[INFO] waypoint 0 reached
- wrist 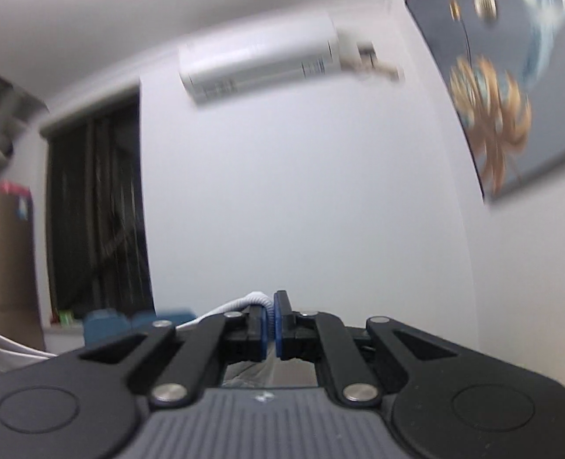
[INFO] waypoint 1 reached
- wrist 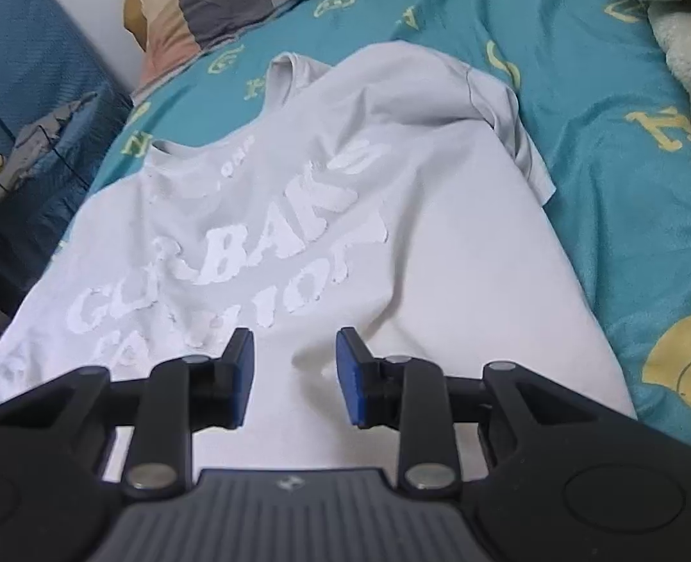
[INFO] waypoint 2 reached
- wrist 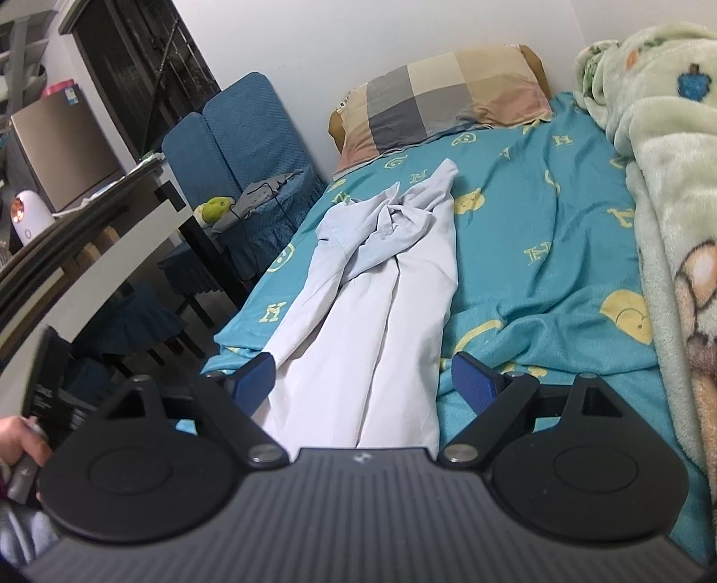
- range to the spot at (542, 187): 0.5m.
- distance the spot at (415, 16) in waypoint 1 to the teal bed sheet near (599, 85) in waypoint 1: 0.3m.
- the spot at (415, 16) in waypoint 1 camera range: 0.5m.
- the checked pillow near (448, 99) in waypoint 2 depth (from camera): 0.9m.
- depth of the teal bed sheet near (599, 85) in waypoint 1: 0.3m.
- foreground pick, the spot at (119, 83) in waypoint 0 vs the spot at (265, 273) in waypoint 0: The spot at (265, 273) in waypoint 0.
